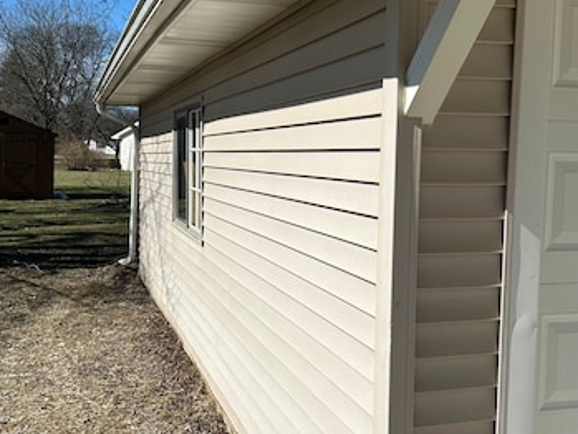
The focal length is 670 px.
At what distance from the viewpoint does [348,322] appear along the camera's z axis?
2.40m

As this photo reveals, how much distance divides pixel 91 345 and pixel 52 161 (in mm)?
16332

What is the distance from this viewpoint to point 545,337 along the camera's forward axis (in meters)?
2.23

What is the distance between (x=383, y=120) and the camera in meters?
2.08

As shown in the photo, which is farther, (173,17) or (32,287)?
(32,287)

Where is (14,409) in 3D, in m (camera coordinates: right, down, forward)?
(-1.81, 1.27, 4.41)

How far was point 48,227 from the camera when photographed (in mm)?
14288

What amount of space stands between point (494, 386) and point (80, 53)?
4123 cm

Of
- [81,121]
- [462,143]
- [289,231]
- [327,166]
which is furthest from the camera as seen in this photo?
[81,121]

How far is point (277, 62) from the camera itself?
329 centimetres

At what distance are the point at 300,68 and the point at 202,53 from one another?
6.07ft

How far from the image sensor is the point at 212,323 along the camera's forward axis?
4779 mm

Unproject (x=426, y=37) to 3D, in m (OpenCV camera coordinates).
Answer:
(0.38, -0.50, 1.88)

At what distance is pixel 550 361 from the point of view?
2.24 meters

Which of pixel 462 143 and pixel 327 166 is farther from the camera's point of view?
pixel 327 166

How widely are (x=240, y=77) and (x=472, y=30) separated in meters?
2.30

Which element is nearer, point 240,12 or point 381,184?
point 381,184

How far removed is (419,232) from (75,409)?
3201 mm

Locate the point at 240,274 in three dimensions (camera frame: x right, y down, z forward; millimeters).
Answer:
(-288, 338, 4017)

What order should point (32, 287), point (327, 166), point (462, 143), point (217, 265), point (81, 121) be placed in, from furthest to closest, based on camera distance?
1. point (81, 121)
2. point (32, 287)
3. point (217, 265)
4. point (327, 166)
5. point (462, 143)

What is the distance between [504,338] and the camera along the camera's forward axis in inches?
83.8

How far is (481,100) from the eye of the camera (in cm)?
207

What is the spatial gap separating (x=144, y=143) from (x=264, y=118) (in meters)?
5.61
